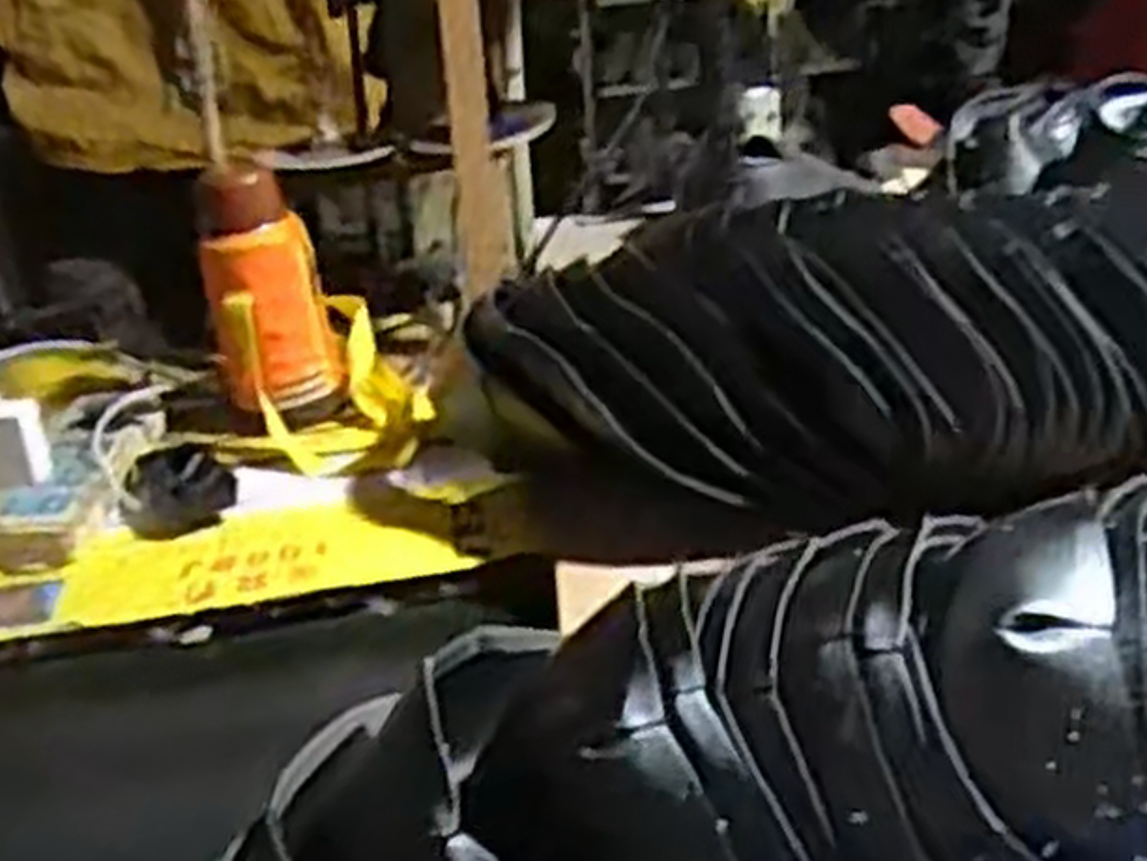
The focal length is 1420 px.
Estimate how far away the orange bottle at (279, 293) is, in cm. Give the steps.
Edges: (226, 164), (297, 423)
Physical size: about 21.3 cm
Apparent size = sqrt((297 - 226)^2 + (423 - 164)^2) = 269 px
Distance from the camera = focal length * physical size / apparent size = 1420 * 21.3 / 269 = 112.4 cm
